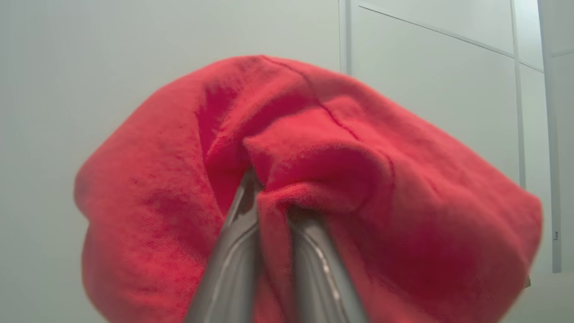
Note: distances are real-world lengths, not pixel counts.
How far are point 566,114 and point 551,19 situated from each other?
12.91 inches

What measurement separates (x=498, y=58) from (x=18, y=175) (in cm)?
133.5

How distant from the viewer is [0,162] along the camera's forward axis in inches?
17.29

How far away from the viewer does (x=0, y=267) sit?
17.59 inches

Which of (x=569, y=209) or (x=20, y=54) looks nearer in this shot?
(x=20, y=54)

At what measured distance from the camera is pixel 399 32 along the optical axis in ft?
2.684

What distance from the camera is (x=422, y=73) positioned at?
33.99 inches

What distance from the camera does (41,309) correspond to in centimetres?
47.9

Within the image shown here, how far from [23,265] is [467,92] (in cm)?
116.3

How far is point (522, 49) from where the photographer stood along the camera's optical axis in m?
1.056

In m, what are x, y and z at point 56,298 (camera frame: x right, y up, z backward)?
(-0.376, -0.224, -0.491)

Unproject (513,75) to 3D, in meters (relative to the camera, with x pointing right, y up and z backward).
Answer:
(0.808, 0.306, -1.062)

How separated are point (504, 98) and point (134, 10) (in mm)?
1163

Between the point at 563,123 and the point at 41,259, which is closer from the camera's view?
the point at 41,259

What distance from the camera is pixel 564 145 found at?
1011 mm

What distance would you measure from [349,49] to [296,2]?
0.579 feet

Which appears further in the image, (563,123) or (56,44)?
(563,123)

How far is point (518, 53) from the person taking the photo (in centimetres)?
104.5

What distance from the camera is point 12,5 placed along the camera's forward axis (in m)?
0.429

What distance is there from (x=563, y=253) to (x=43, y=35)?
1500 millimetres

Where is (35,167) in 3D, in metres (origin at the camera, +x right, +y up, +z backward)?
(-0.402, -0.012, -0.465)
